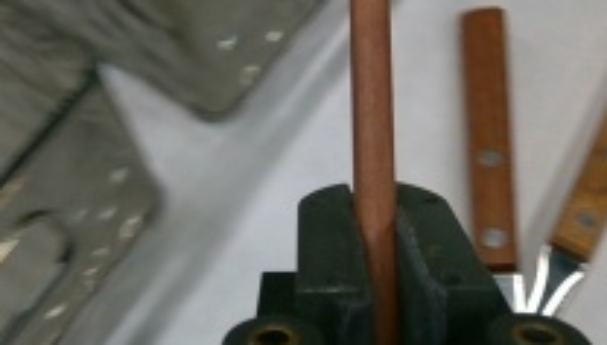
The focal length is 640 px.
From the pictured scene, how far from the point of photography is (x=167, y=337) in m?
0.191

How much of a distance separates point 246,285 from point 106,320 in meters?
0.044

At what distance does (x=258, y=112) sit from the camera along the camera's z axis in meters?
0.224

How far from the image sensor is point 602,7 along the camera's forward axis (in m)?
0.241

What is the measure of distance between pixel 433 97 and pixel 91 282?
0.129 m

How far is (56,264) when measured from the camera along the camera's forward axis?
164 millimetres

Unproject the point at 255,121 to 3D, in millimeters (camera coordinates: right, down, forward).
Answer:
(-17, -18, 223)

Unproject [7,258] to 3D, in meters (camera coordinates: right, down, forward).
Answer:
(-0.069, 0.020, 0.148)

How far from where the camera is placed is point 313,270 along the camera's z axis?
0.267 ft

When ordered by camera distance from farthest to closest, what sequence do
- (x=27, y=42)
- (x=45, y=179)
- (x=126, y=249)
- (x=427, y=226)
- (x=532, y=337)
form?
(x=126, y=249), (x=27, y=42), (x=45, y=179), (x=427, y=226), (x=532, y=337)

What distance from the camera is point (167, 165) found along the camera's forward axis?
216 millimetres

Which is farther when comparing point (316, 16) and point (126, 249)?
point (316, 16)

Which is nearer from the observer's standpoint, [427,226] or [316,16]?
[427,226]

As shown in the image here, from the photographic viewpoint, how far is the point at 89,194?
0.163 meters

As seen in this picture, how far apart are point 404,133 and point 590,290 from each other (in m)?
0.079

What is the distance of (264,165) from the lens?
21.5cm

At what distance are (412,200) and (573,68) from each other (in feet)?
0.520

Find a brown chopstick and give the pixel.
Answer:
(369,19)
